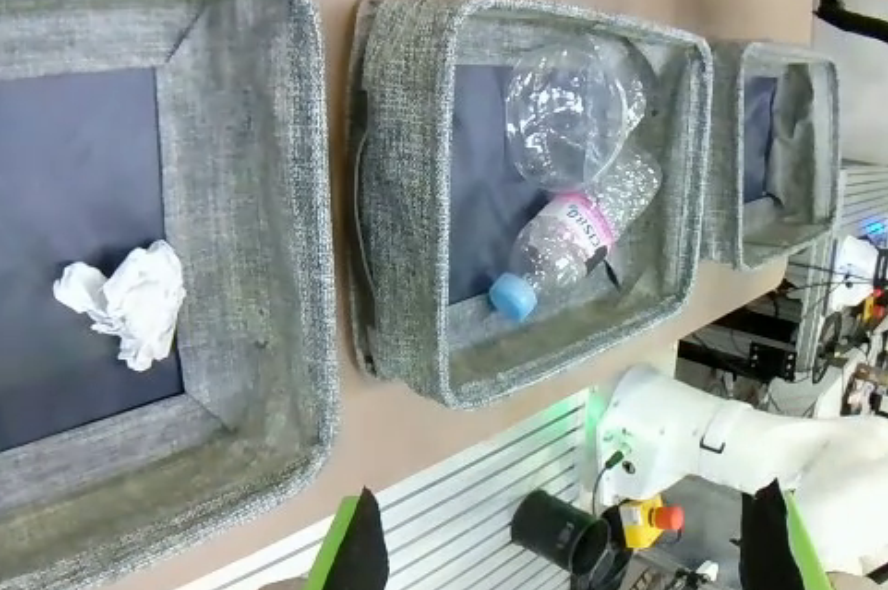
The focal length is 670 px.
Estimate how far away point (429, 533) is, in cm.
71.5
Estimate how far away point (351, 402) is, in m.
0.41
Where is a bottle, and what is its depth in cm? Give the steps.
Pixel: (565, 240)
Edge pixels: (546, 206), (601, 260)
Size in the image = √((601 - 546)² + (260 - 206)²) = 77 px
True size ≈ 5.4 cm
Distance from the camera = focal length × true size / size in the image = 670 × 5.4 / 77 = 47.0 cm
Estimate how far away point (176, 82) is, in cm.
25.9
